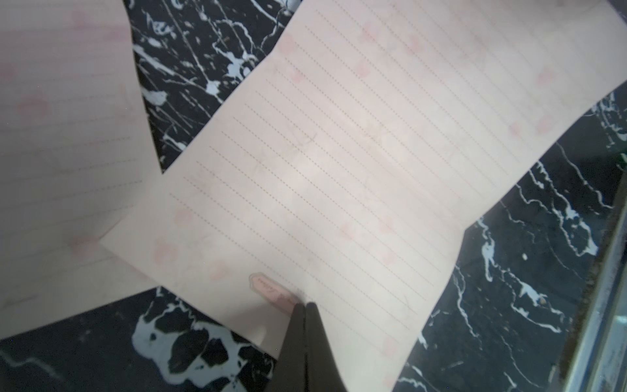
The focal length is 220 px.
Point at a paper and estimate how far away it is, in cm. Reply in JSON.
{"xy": [401, 106], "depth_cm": 11.2}
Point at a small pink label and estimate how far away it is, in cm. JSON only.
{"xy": [264, 286], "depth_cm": 9.4}
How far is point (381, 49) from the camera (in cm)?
11.3
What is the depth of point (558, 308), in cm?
13.9
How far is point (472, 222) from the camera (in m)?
0.126
